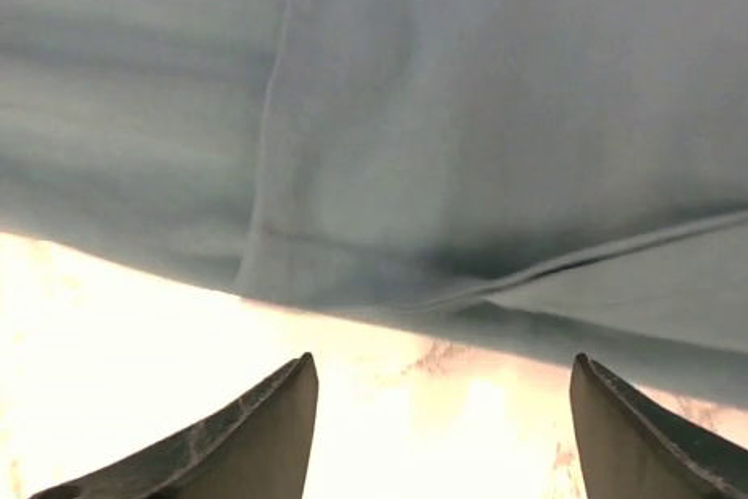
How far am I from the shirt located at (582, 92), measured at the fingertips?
The fingertips are 0.103 m from the shirt located at (582, 92).
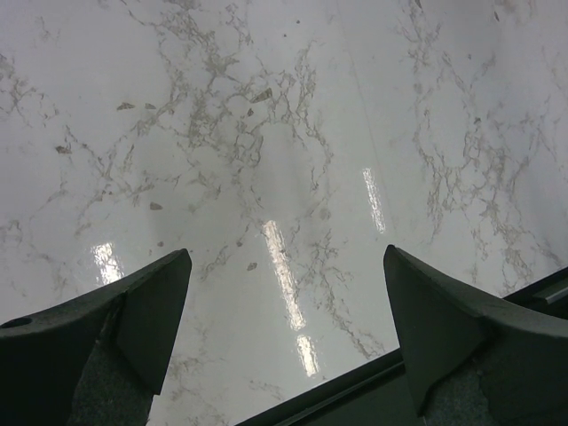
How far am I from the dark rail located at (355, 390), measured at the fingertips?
The fingertips are 0.286 m from the dark rail located at (355, 390).
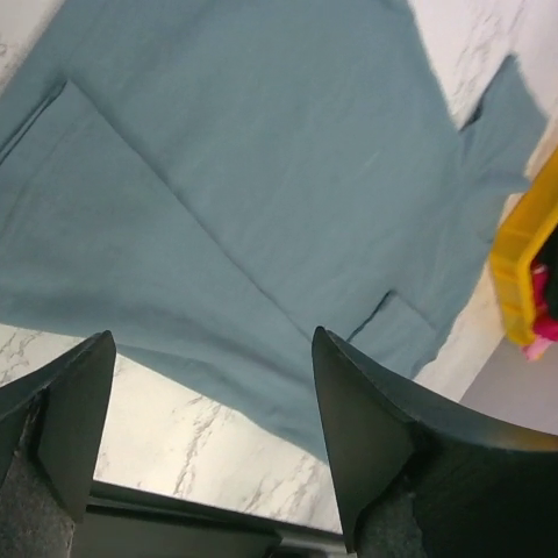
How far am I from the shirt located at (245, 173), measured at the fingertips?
The fingertips are 0.223 m from the shirt located at (245, 173).
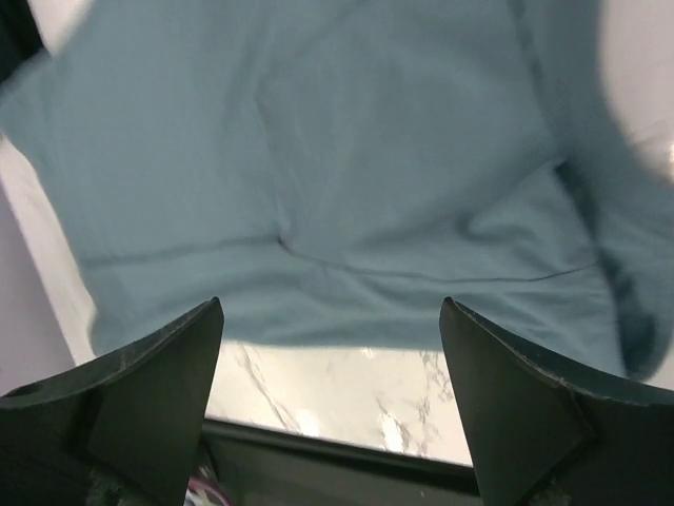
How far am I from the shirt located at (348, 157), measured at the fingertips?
The fingertips are 0.180 m from the shirt located at (348, 157).
